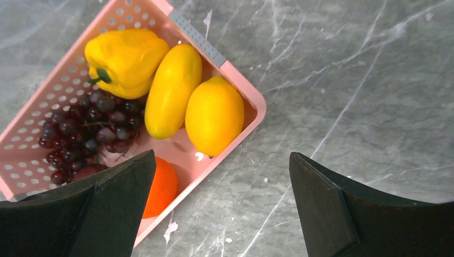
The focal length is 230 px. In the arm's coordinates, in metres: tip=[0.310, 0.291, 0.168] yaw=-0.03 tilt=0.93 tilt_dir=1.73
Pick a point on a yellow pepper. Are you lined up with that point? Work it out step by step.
Yellow pepper: pixel (125, 53)
Going straight down, the gripper lands at: (256, 146)
Error right in the picture ≈ -0.128 m
Error up in the picture ≈ 0.101 m
Picture right, in the arm's axes = (cos(yaw), sin(yaw)) = (cos(-0.03), sin(-0.03)) = (1.000, -0.030)
Picture up, in the arm's axes = (-sin(yaw), cos(yaw)) = (0.030, 1.000)
Move = error right × picture right + error up × picture up = -0.128 × (1.000, -0.030) + 0.101 × (0.030, 1.000) = (-0.125, 0.105) m
New position = tip + move = (0.310, 0.291) + (-0.125, 0.105) = (0.185, 0.396) m
Length of the move = √((-0.125)² + 0.105²) = 0.163 m
Lined up (within 0.02 m)? 0.163 ≥ 0.02, so no
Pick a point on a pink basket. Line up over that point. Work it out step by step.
Pink basket: pixel (152, 14)
Going straight down, the gripper lands at: (256, 146)
Error right in the picture ≈ -0.125 m
Error up in the picture ≈ 0.166 m
Picture right, in the arm's axes = (cos(yaw), sin(yaw)) = (cos(-0.03), sin(-0.03)) = (1.000, -0.030)
Picture up, in the arm's axes = (-sin(yaw), cos(yaw)) = (0.030, 1.000)
Move = error right × picture right + error up × picture up = -0.125 × (1.000, -0.030) + 0.166 × (0.030, 1.000) = (-0.120, 0.170) m
New position = tip + move = (0.310, 0.291) + (-0.120, 0.170) = (0.190, 0.461) m
Length of the move = √((-0.120)² + 0.170²) = 0.208 m
Lined up before moving (within 0.02 m)? 0.208 ≥ 0.02, so no
